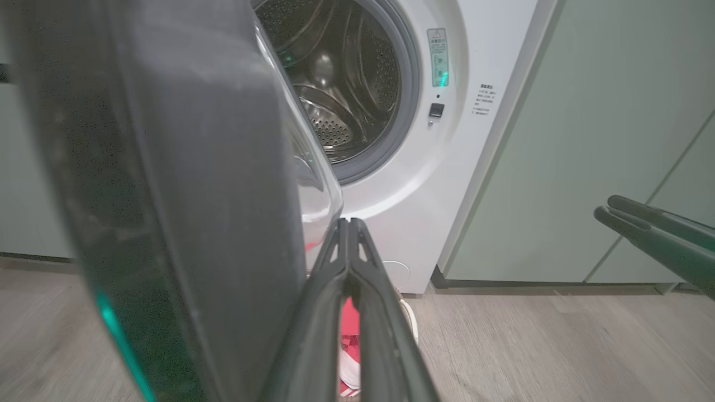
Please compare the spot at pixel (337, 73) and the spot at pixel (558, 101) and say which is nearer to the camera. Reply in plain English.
Of the spot at pixel (337, 73) and the spot at pixel (558, 101), the camera is closer to the spot at pixel (558, 101).
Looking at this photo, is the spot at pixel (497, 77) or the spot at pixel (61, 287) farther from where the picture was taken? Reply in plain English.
Between the spot at pixel (497, 77) and the spot at pixel (61, 287), the one lying at greater depth is the spot at pixel (61, 287).
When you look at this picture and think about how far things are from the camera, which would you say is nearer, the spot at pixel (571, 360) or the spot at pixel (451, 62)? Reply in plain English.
Between the spot at pixel (571, 360) and the spot at pixel (451, 62), the one that comes first in depth is the spot at pixel (451, 62).
